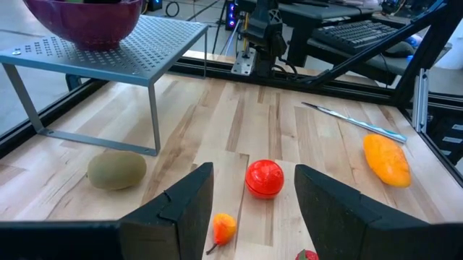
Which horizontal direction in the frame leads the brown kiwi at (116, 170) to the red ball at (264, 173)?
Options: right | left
right
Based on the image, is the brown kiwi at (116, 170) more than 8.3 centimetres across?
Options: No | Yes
No
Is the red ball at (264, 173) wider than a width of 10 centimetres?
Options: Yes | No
No
